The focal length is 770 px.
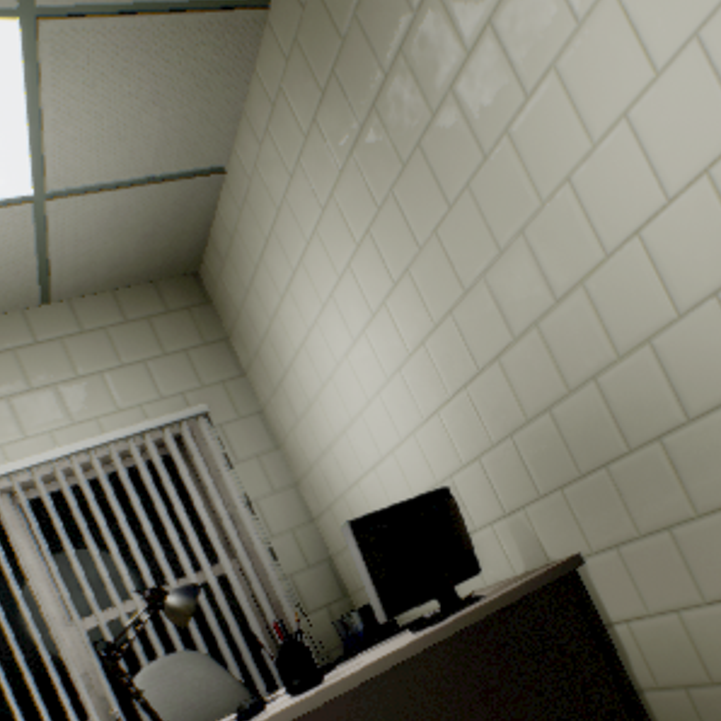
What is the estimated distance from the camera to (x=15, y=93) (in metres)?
3.27

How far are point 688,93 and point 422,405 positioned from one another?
1640 mm

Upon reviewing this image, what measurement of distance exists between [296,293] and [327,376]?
16.6 inches

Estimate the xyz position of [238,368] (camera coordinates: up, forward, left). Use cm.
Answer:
(-10, 490, 72)

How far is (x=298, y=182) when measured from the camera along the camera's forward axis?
11.9 ft

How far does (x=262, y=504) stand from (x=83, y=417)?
3.54 ft

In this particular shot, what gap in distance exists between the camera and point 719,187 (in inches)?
71.6

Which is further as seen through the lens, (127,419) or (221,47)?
(127,419)

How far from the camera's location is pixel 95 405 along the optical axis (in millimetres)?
4524

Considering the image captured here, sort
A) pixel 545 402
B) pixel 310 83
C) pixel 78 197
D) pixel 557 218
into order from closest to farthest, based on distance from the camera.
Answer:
pixel 557 218
pixel 545 402
pixel 310 83
pixel 78 197

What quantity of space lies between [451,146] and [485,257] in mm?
357

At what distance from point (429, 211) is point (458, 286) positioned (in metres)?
0.27

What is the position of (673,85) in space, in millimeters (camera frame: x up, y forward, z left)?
(608, 1878, -728)

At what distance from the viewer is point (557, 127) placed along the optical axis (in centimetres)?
222

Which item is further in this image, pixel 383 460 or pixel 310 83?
pixel 383 460

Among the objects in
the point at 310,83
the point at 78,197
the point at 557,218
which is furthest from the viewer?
the point at 78,197

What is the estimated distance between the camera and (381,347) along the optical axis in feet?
11.1

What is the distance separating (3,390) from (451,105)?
2992mm

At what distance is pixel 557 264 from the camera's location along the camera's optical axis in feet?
7.65

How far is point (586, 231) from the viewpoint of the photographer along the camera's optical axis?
2.20m

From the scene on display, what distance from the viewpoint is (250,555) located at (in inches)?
173

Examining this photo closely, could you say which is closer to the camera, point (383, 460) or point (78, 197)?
point (383, 460)

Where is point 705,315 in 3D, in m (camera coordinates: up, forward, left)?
(0.10, 1.91, -0.86)
